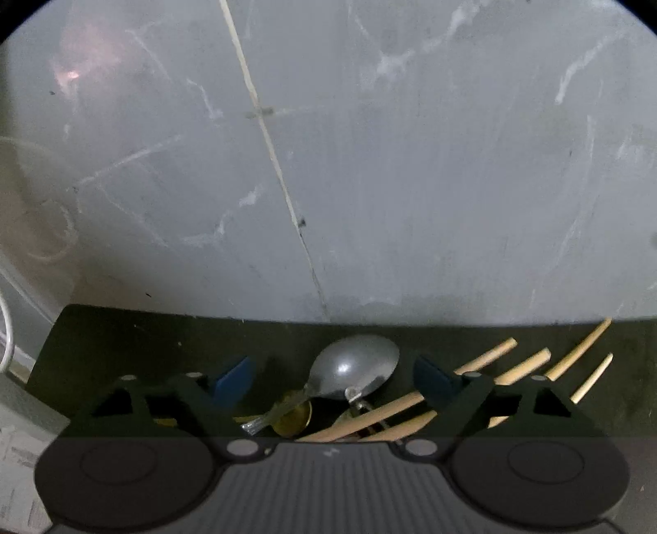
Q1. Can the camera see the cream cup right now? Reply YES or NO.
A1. NO

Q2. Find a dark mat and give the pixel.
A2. column 143, row 341

